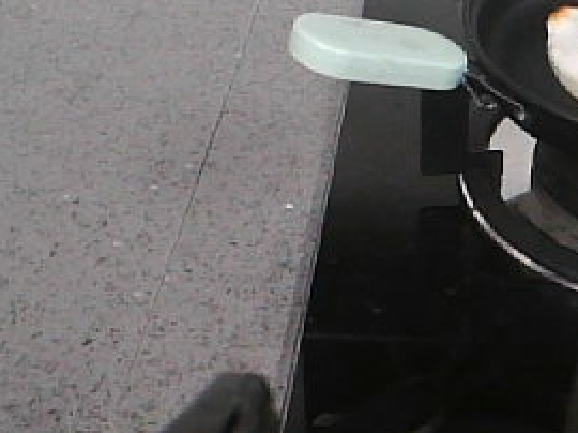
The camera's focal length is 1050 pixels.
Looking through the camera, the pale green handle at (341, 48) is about 34 cm away.
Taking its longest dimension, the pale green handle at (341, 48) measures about 6 cm.
